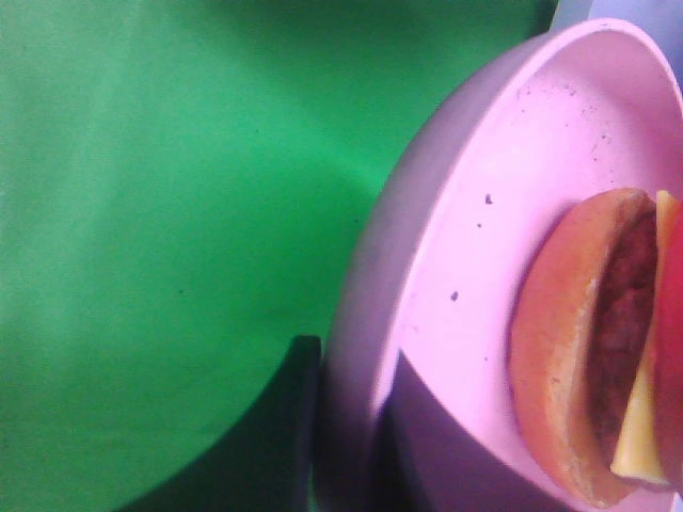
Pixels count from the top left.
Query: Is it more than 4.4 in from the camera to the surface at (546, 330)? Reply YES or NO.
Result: YES
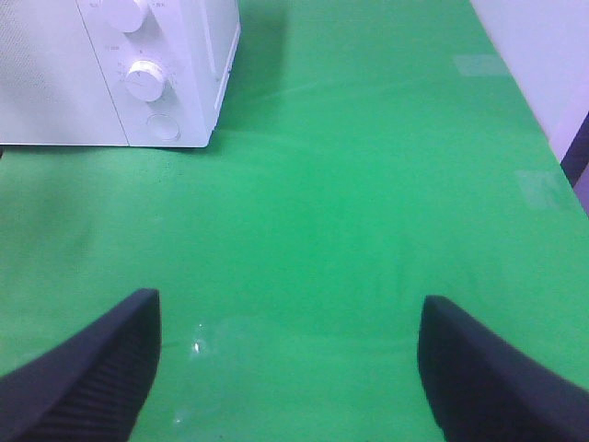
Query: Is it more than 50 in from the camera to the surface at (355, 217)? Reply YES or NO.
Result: NO
